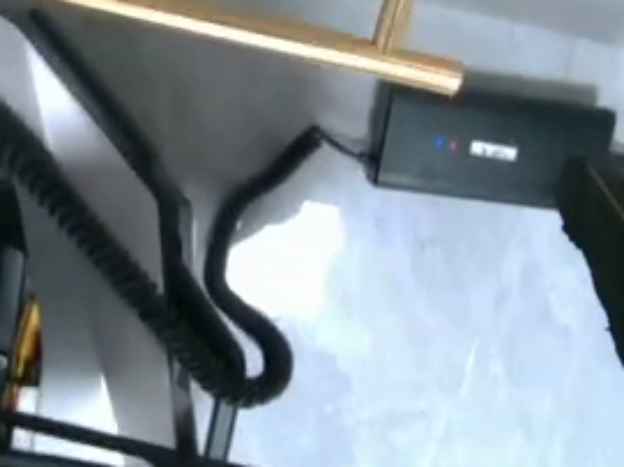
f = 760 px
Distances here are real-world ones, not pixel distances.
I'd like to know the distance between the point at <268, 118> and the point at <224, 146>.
51 mm
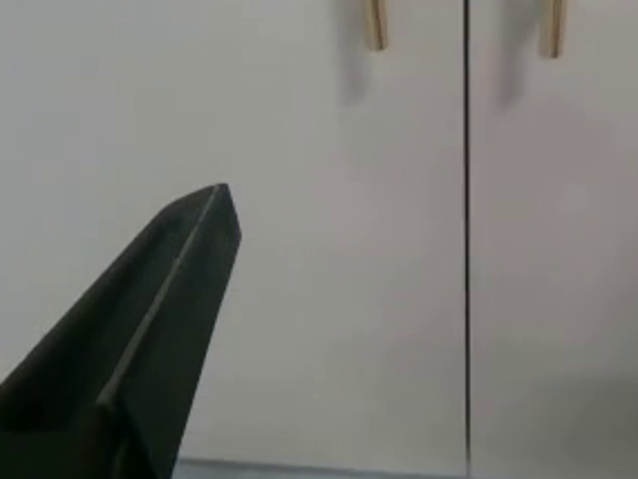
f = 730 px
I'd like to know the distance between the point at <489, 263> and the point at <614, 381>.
159 mm
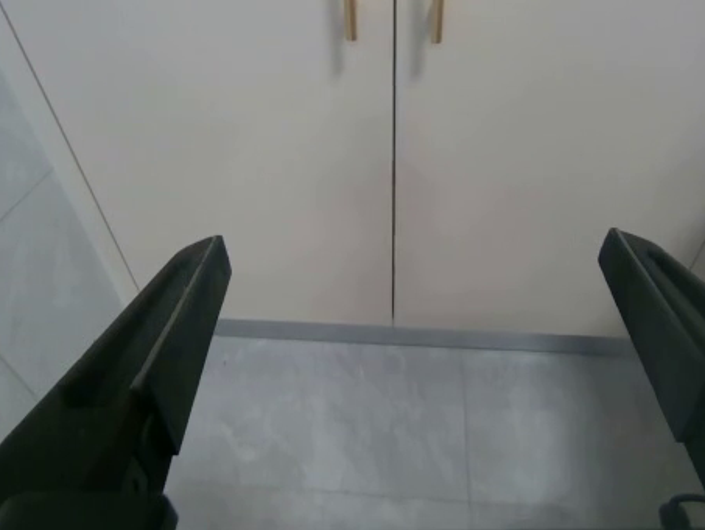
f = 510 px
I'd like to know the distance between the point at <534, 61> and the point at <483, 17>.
71 mm
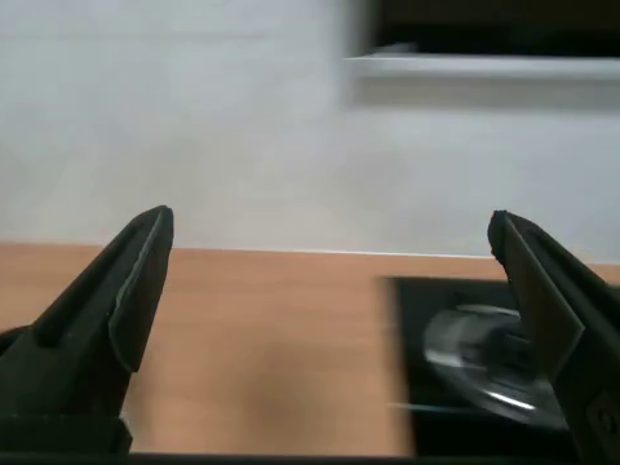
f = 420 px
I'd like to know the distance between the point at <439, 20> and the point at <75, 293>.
536 mm
